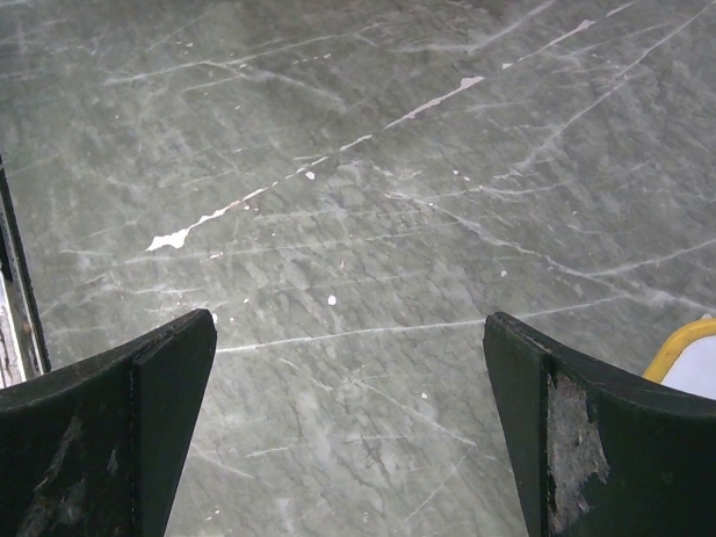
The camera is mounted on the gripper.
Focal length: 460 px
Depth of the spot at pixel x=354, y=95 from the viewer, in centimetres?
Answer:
41.1
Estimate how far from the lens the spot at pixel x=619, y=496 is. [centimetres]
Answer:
7.4
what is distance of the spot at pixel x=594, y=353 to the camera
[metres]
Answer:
0.315
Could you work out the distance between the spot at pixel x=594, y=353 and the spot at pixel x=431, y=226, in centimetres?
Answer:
14.9
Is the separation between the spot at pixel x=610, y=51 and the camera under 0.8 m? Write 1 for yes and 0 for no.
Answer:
1
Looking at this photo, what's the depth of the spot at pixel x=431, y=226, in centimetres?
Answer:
36.0
